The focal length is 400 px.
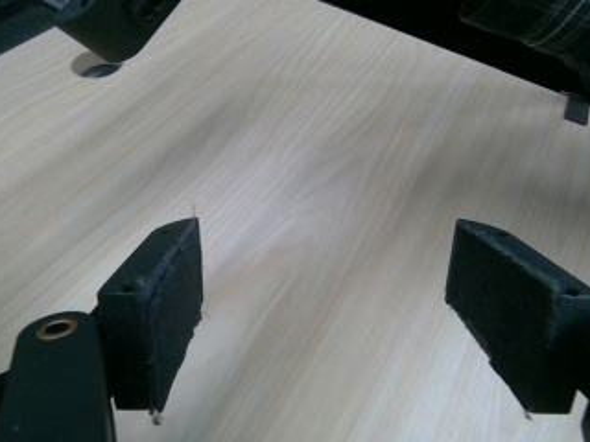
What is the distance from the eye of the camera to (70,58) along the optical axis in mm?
399

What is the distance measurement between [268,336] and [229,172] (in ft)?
0.462

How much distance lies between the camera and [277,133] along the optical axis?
360mm

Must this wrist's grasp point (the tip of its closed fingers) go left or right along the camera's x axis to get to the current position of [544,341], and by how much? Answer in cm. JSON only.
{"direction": "right", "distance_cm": 3.7}

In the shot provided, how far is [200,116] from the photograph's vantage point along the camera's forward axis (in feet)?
1.194

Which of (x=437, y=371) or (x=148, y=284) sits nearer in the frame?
(x=148, y=284)

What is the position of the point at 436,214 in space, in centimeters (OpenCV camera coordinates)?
(11.2, -0.5, 32.1)

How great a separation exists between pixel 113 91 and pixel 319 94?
197 mm

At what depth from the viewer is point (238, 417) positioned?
0.747 ft

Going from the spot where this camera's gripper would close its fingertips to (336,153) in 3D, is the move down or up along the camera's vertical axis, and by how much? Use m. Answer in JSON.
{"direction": "up", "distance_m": 0.066}

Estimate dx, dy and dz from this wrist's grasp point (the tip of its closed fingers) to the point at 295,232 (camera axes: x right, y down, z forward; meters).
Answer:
(-0.008, 0.001, 0.187)

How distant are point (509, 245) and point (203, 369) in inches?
8.02

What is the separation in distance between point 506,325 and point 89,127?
1.179 feet

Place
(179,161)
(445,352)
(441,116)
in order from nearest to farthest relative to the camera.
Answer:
(445,352) → (179,161) → (441,116)

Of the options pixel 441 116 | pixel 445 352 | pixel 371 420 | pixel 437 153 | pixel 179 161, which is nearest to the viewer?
pixel 371 420

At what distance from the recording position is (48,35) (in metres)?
0.417

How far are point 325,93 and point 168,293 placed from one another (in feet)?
1.162

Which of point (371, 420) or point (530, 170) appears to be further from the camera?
point (530, 170)

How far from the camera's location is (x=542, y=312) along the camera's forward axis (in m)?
0.072

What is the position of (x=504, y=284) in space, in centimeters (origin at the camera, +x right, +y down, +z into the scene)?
(4.3, 1.3, 8.3)

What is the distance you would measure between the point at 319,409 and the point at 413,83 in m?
0.331

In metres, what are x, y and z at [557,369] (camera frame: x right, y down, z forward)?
(0.048, 0.027, 0.073)

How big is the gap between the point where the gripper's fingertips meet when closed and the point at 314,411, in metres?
0.158

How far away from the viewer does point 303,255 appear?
290mm

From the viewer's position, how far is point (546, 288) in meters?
0.071

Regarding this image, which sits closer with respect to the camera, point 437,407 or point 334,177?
point 437,407

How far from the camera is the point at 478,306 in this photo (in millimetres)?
92
